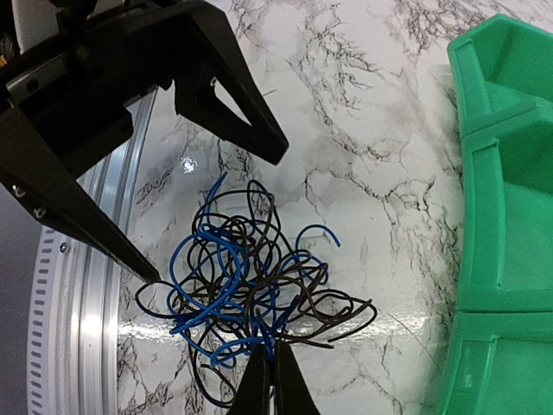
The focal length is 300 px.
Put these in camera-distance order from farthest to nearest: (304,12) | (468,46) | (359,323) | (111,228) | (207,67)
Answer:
1. (304,12)
2. (468,46)
3. (359,323)
4. (207,67)
5. (111,228)

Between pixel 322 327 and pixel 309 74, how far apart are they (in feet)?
0.735

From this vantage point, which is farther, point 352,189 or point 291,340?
point 352,189

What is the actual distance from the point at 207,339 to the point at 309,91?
224 millimetres

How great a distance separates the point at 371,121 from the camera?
0.235m

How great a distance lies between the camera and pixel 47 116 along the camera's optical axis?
9.7 centimetres

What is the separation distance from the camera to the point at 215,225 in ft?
0.726

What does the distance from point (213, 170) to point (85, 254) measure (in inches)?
5.64

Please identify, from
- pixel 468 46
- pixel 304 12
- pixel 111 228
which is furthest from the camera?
pixel 304 12

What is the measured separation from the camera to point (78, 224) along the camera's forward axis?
8.1 cm

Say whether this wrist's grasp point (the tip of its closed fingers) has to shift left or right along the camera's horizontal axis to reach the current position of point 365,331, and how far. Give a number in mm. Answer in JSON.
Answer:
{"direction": "right", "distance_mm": 60}

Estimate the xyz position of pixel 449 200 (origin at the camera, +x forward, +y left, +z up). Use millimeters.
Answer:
(195, -135, 4)

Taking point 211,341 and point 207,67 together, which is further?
point 211,341

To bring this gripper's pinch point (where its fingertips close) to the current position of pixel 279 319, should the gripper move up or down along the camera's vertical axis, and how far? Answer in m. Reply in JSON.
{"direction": "down", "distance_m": 0.022}

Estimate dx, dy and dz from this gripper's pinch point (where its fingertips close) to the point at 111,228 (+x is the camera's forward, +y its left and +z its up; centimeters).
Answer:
(-0.6, 5.2, 4.4)

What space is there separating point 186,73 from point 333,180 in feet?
0.431

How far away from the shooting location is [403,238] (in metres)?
0.192

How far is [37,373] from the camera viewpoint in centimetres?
19.4

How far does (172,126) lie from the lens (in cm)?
27.3

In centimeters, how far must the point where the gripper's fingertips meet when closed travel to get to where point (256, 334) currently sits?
9.0

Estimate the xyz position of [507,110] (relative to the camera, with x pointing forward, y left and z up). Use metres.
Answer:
(0.148, -0.159, 0.063)

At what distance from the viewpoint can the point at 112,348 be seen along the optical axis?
0.640 feet

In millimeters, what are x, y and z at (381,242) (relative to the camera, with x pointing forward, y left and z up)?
(194, -77, -25)

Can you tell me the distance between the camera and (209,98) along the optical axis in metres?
0.153

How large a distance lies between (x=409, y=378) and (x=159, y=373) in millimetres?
171

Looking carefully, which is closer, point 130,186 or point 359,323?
point 359,323

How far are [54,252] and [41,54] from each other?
0.232m
